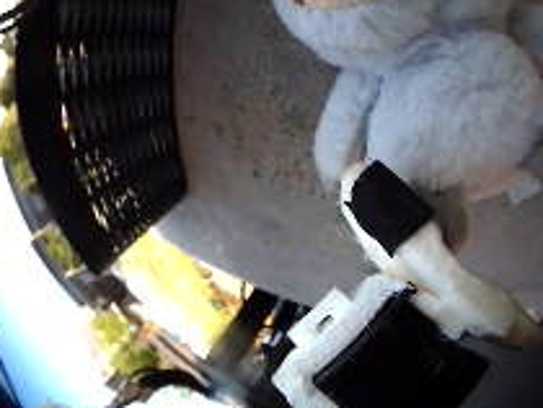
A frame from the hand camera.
Which object, the spot at (259,42) or the spot at (171,65), has more distance to the camera? Tell me briefly.
The spot at (171,65), by depth.
Which object, the spot at (425,94) or the spot at (182,89), has more distance to the camera? Tell me briefly.
The spot at (182,89), by depth.
Which object, the spot at (166,117) or the spot at (301,269), has more distance to the camera? Tell me briefly.
The spot at (301,269), by depth.
